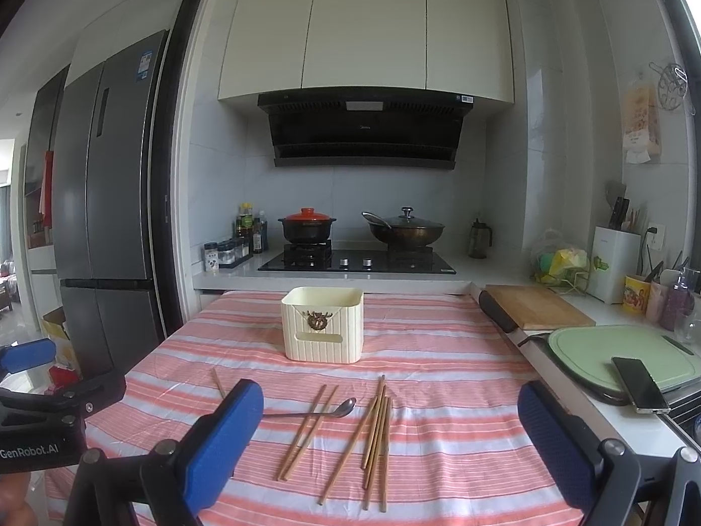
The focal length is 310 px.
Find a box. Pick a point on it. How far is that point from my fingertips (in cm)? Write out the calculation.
Where the fingertips would meet: pixel (392, 374), depth ~ 12.9 cm
Box: pixel (323, 319), depth ~ 58.8 cm
Forward = object depth - fingertip depth = 58.8 - 12.9 = 45.9 cm
Right of the fingertips ~ -12.9 cm
Down from the fingertips ~ 2.2 cm
Distance = sqrt(forward**2 + right**2 + down**2) = sqrt(45.9**2 + (-12.9)**2 + 2.2**2) = 47.7 cm
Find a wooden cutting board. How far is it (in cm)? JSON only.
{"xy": [535, 307], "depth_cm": 74.4}
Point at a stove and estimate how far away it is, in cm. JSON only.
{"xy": [314, 255], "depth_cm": 126.6}
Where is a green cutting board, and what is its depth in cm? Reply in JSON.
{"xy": [589, 351], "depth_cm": 51.7}
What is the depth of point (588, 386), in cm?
41.1
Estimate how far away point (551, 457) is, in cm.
7.8
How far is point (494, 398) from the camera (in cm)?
50.7
